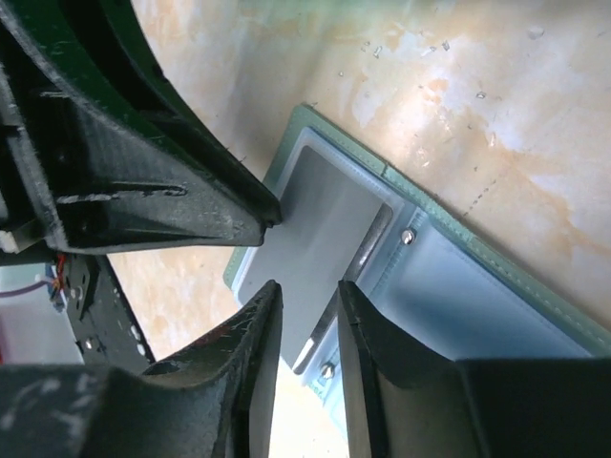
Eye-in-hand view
What's the depth to point 468,23, in centimeters? No need to be exact.
=> 13
What's the depth to point 454,71, in centimeters? No need to be exact.
=> 13
What's the depth to point 607,178, in centimeters? No need to be exact.
=> 11
What's the depth to point 185,272, in centimeters? No need to be exact.
=> 27
What's the depth to point 55,66, in centimeters? No need to be exact.
=> 14
